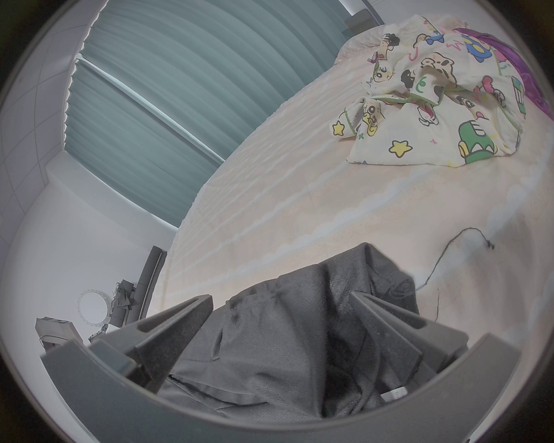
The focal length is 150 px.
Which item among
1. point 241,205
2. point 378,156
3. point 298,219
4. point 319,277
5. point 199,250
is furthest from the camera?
point 199,250

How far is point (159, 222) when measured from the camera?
2.05m

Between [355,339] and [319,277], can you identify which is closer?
[355,339]

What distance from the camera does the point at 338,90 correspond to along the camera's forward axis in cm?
33.4

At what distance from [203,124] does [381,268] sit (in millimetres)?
1608

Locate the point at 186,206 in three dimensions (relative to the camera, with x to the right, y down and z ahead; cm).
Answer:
(-126.9, -21.8, 190.9)

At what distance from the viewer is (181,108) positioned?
101.4 cm

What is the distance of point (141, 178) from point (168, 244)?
1072 mm

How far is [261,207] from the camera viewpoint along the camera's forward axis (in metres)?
0.27

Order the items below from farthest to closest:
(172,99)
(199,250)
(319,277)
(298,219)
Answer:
(172,99)
(199,250)
(298,219)
(319,277)

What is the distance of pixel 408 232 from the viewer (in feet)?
0.31

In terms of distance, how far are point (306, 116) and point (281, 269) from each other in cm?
43.2

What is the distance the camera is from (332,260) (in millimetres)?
119

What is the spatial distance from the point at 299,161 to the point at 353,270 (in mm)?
218

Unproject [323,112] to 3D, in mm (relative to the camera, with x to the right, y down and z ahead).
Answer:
(116, -273, 316)

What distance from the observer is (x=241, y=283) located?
0.20 metres

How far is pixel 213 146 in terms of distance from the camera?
133.6 cm

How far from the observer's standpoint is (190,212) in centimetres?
103.4

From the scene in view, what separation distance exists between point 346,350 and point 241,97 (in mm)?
1511

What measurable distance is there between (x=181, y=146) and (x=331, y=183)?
169.4cm

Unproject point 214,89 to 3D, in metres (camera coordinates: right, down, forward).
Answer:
(-0.520, -1.107, 0.944)

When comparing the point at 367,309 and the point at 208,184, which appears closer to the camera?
the point at 367,309
